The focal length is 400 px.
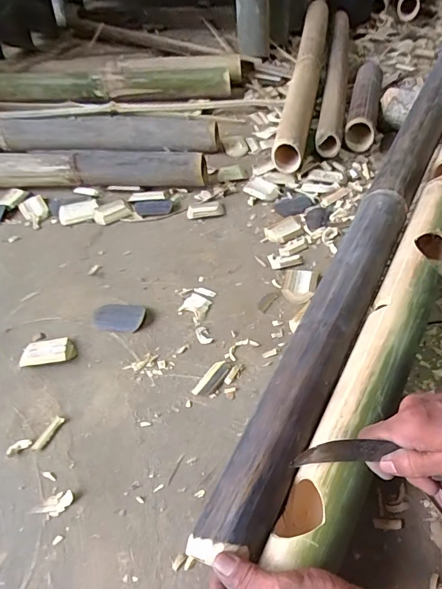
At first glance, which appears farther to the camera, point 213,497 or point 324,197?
point 324,197

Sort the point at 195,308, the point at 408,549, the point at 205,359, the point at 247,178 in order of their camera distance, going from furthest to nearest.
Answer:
the point at 247,178 > the point at 195,308 > the point at 205,359 > the point at 408,549

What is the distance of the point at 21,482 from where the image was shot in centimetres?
43.6

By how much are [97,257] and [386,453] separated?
523 millimetres

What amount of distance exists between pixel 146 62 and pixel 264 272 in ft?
2.164

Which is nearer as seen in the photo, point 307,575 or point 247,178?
point 307,575

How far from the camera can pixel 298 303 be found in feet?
1.847

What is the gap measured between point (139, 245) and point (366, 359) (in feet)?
1.388

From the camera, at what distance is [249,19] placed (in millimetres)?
1086

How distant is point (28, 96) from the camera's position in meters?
1.022

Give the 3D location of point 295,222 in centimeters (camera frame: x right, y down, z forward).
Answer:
(12.9, -10.4, 67.8)

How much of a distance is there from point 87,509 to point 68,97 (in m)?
0.850

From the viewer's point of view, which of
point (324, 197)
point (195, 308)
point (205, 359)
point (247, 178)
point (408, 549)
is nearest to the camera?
point (408, 549)

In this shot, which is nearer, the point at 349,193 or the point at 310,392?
the point at 310,392

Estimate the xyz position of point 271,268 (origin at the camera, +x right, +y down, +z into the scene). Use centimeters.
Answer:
(8.3, -2.9, 61.7)

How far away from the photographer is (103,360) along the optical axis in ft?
1.783

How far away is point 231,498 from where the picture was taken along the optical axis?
0.326m

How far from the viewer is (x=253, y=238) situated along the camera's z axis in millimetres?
668

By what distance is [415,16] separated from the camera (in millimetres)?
1152

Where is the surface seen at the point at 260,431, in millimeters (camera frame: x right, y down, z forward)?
(40, 136, 367)

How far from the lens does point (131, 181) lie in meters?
0.769

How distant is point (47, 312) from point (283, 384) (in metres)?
0.375

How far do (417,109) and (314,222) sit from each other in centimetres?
22.9
